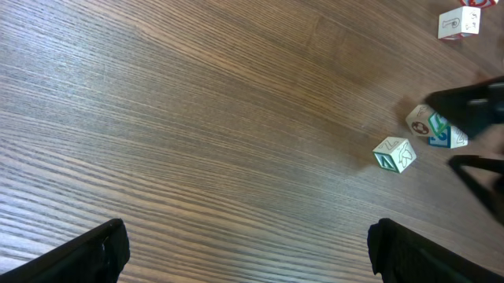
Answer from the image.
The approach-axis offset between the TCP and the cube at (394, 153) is 18 centimetres.
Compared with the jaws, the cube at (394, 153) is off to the right.
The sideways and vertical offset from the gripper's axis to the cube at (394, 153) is 16 centimetres to the right and 7 centimetres down.
